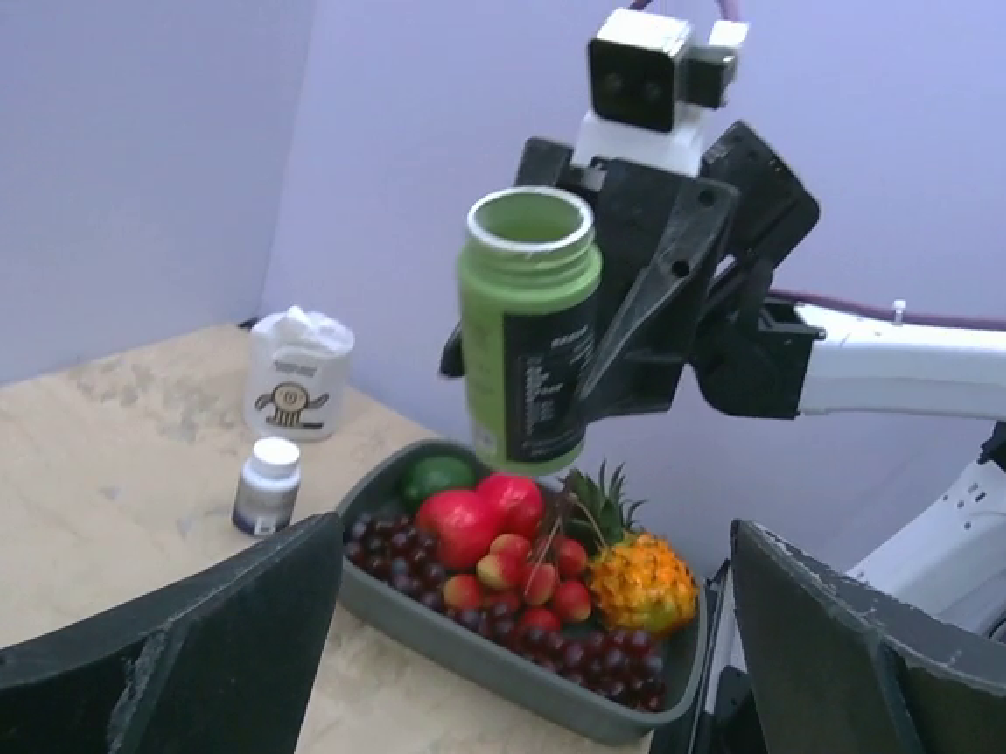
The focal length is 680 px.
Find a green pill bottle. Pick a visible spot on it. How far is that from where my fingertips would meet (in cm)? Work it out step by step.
Where the fingertips would meet: at (533, 538), depth: about 14.8 cm
Green pill bottle: at (530, 261), depth: about 21.1 cm
Forward = object depth - fingertip depth = 21.1 - 14.8 = 6.3 cm
Right of the fingertips: about -0.4 cm
Down from the fingertips: about -7.5 cm
Straight-line distance = sqrt(forward^2 + right^2 + down^2) = sqrt(6.3^2 + (-0.4)^2 + (-7.5)^2) = 9.8 cm
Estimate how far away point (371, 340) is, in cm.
92.7
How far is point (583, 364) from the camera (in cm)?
25.0
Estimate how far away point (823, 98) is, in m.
0.667
